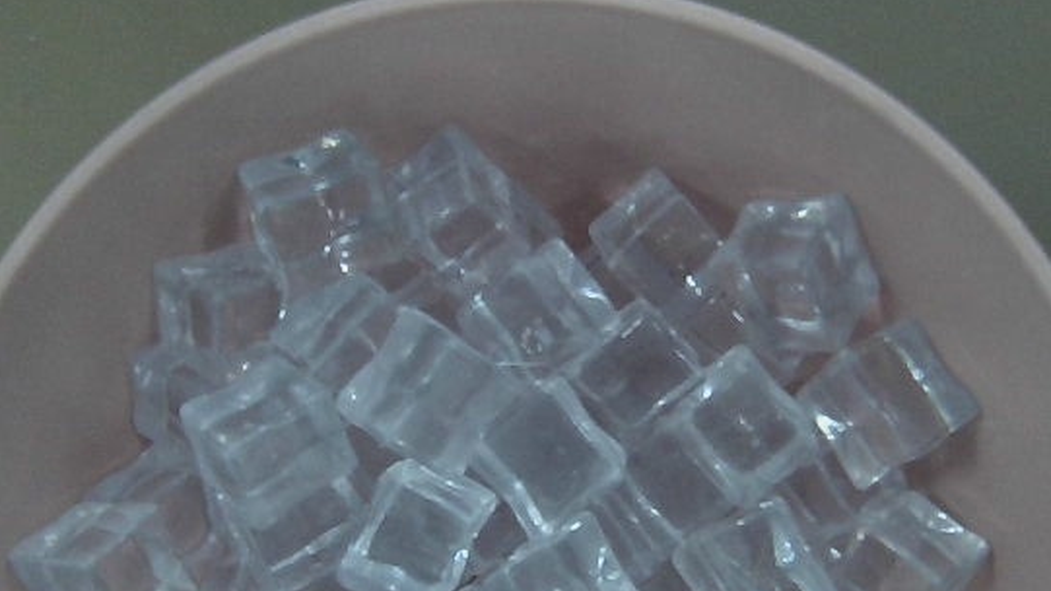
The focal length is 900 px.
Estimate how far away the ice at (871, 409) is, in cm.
16.5
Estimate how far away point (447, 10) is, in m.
0.14
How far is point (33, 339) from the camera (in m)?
0.15
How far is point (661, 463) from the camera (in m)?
0.18
